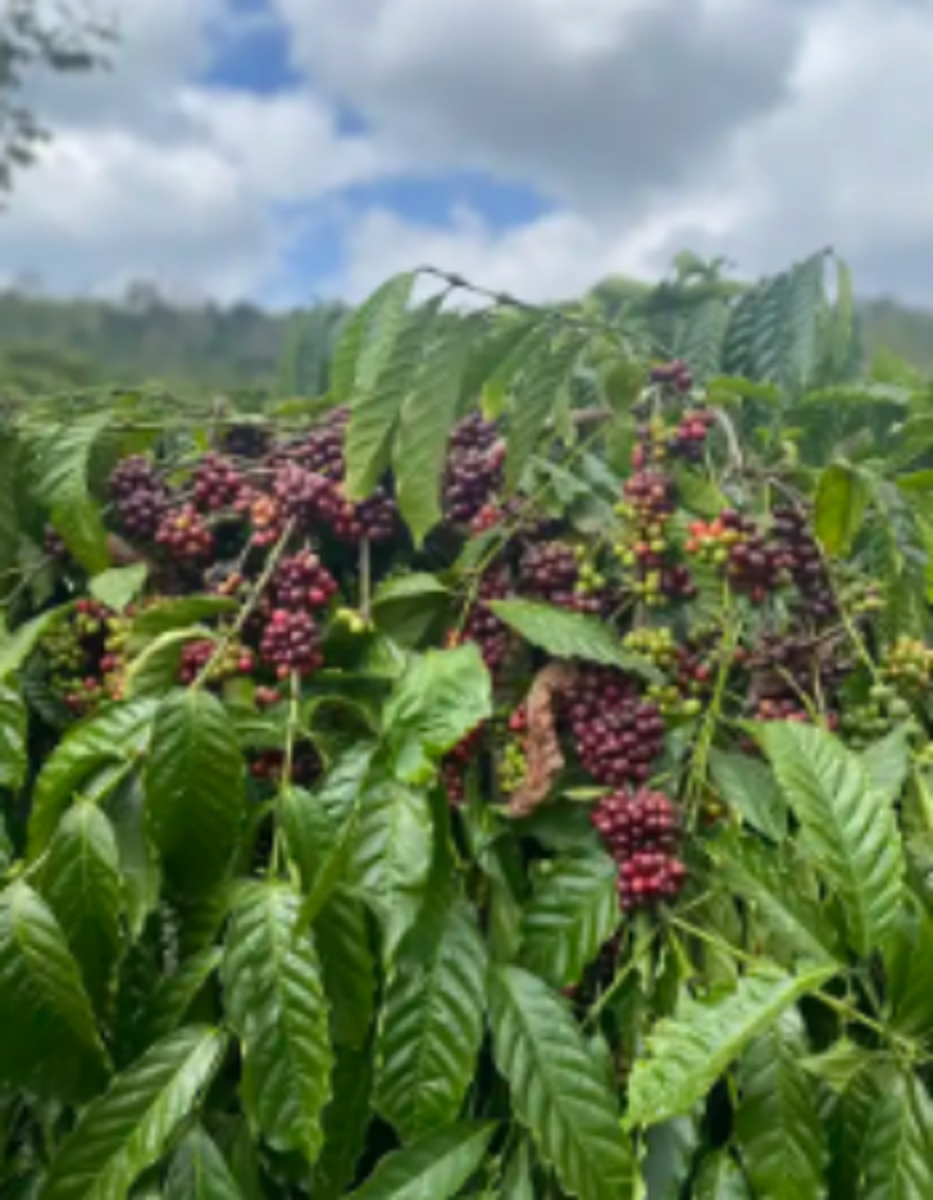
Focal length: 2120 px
Depth estimate for the green leaf seen at (278, 1020), please. Round it. Spell it out. one hundred twenty-nine centimetres
How far is the cluster of coffee cherries seen at (641, 846) from where the picture was taken? Round it. Spell it out. one hundred thirty-four centimetres
In this picture, how far from the camera is the spot at pixel (619, 758)? Round it. Spell it out. one hundred thirty-seven centimetres
If I'm looking through this camera, how far away is the spot at pixel (139, 913)? Round it. Spell it out. one hundred thirty-seven centimetres
Quick check: how far is the green leaf seen at (278, 1020) from the cluster of coffee cherries seen at (641, 846)? Round it. Spell it out. twenty-five centimetres
Estimate how far from the lens the spot at pixel (633, 572) is. Round it. Spell it out. one hundred fifty-one centimetres
dist the spot at pixel (619, 758) to the spot at pixel (139, 913)? Round it. Spell it out. thirty-two centimetres
How far off is the spot at pixel (550, 940) from the spot at pixel (633, 572)? Round it. Spell it out. thirty centimetres
